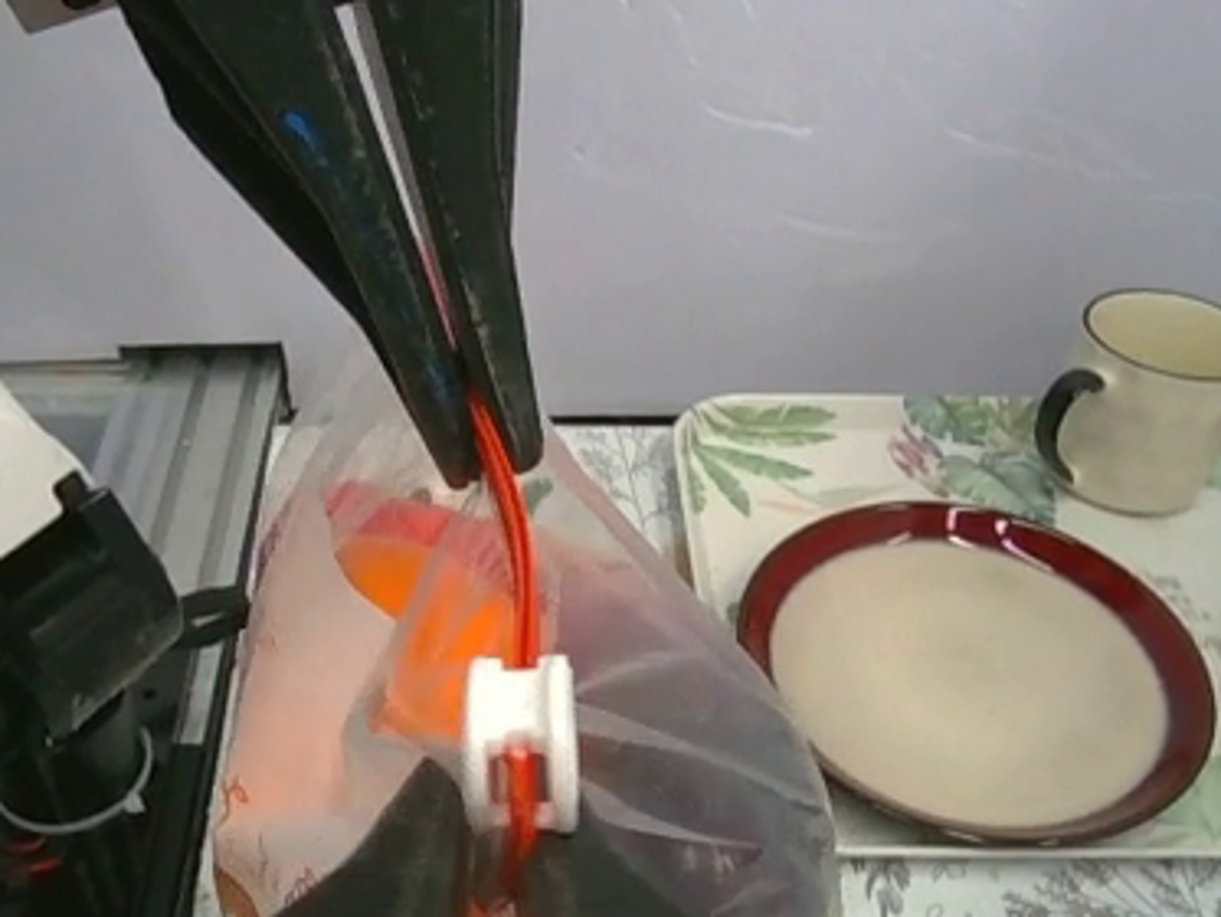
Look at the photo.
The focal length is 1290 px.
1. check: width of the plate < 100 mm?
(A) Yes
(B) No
(B) No
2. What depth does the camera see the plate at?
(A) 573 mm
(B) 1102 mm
(A) 573 mm
